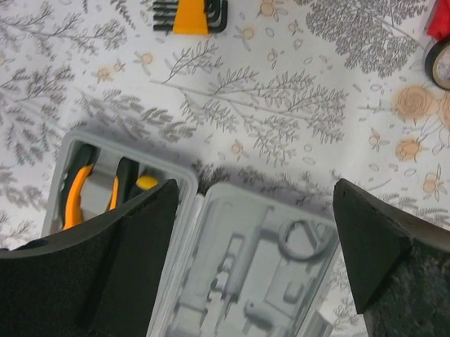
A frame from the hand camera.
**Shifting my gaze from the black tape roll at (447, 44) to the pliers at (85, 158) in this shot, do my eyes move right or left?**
Left.

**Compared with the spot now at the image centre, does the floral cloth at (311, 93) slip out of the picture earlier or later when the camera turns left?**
Earlier.

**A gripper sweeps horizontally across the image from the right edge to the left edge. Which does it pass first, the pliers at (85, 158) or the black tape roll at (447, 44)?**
The black tape roll.

